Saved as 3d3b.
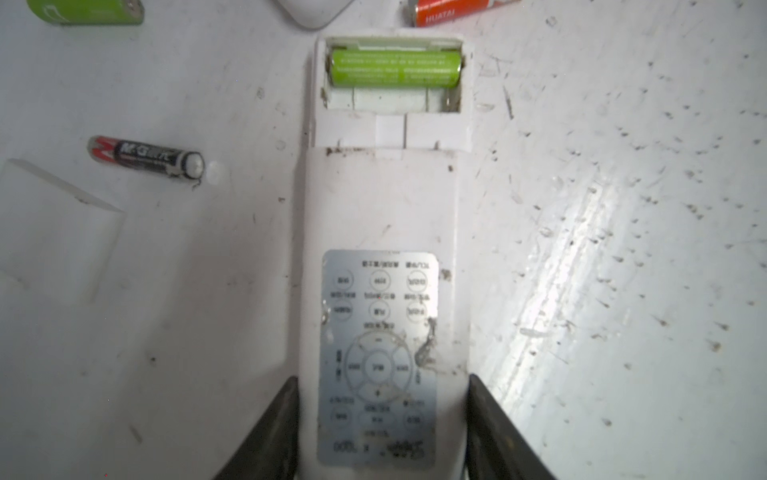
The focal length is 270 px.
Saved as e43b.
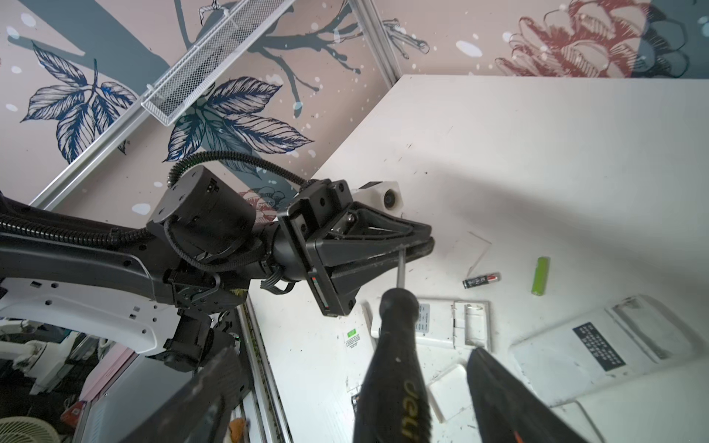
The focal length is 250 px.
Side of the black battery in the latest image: right.
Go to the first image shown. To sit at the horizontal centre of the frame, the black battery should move right.
